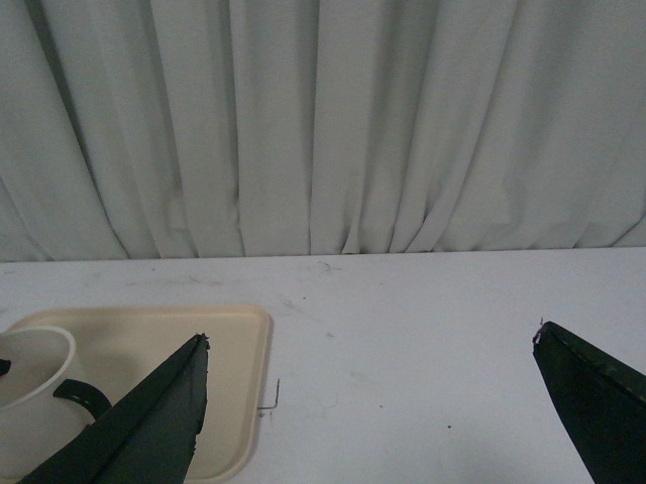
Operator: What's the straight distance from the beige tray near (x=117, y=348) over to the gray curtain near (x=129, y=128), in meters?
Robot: 0.258 metres
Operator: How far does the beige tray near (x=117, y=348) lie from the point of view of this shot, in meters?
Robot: 0.454 metres
